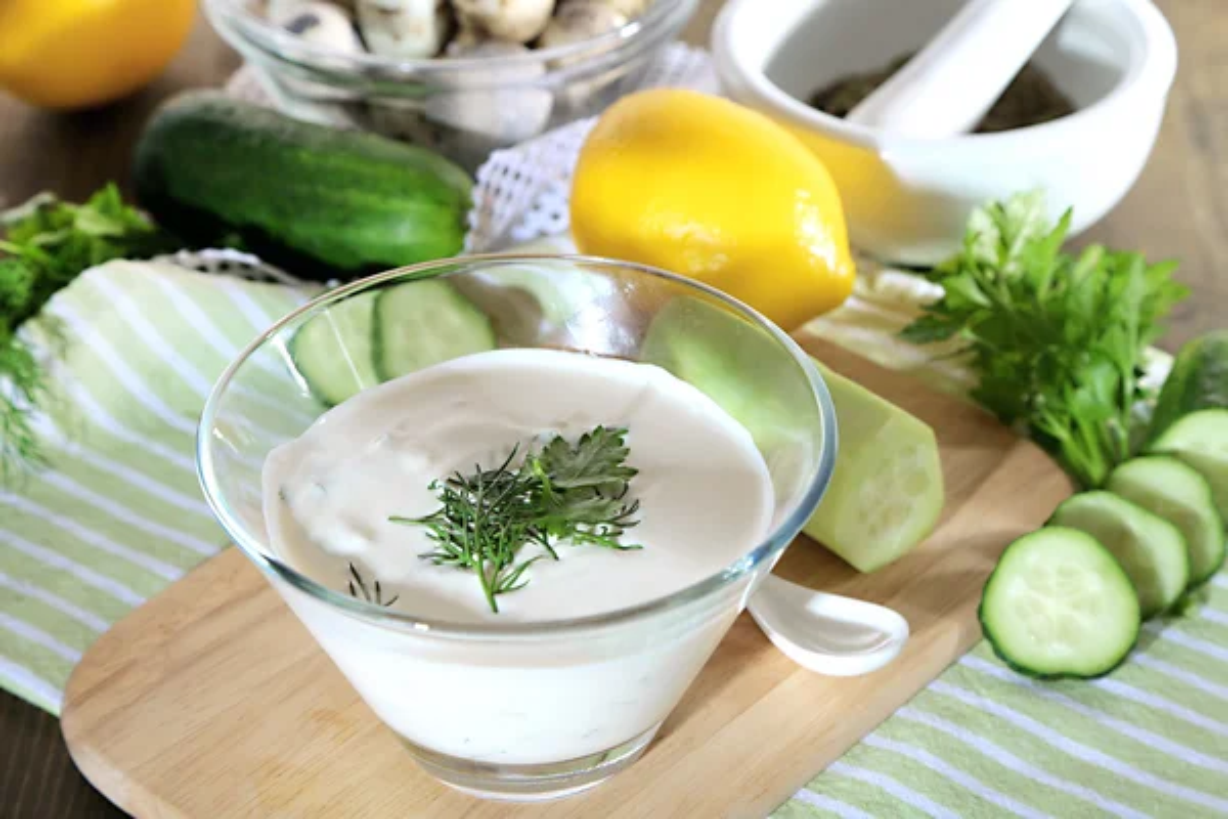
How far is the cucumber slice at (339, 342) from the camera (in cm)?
60.4
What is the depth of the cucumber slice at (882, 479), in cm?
61.8
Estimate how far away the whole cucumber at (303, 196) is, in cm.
75.3
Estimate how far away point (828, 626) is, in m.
0.60
